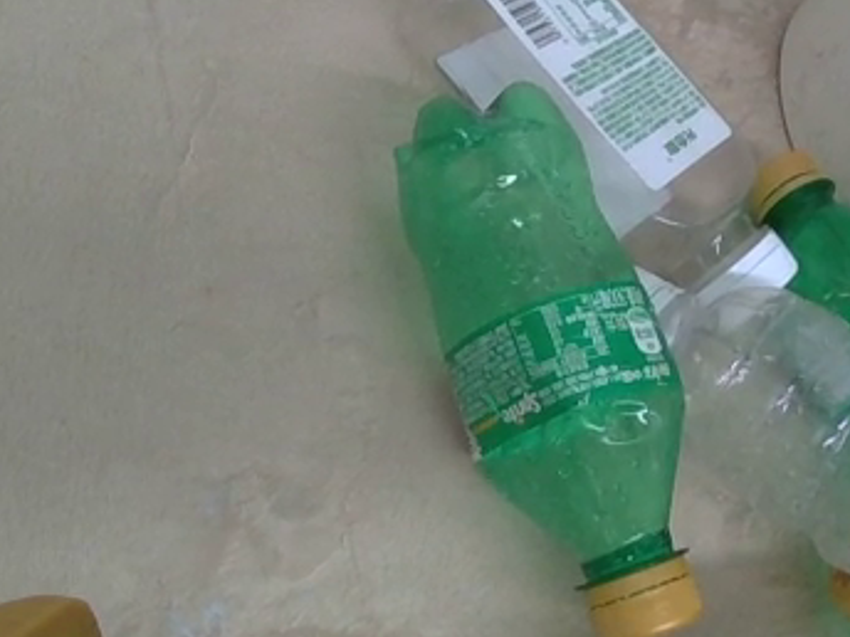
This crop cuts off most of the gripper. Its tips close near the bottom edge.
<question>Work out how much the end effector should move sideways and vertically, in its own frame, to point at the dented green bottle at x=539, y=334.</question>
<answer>left 0.9 centimeters, down 5.1 centimeters</answer>
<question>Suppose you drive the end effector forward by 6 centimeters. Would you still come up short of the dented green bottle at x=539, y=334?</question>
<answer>yes</answer>
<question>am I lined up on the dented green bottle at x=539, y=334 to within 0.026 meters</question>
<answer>no</answer>
